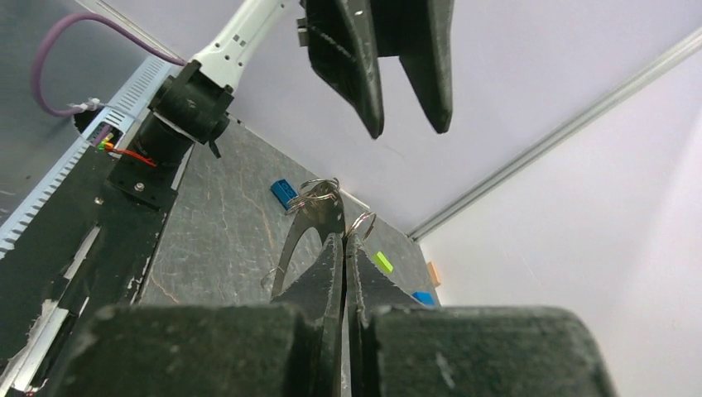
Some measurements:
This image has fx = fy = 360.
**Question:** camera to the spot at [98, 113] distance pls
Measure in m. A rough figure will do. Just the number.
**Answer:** 0.48

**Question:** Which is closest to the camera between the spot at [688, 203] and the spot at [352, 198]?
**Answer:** spot at [688, 203]

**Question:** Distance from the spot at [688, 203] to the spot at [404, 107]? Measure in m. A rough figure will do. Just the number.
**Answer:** 0.60

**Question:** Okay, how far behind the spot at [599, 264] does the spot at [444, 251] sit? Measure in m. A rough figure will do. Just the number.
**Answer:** 0.31

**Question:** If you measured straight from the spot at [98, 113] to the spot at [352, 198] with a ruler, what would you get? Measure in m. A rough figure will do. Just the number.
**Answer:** 0.61

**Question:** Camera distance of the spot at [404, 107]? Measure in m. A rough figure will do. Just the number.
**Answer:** 0.85

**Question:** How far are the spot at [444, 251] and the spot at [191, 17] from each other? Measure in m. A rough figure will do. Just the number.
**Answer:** 0.85

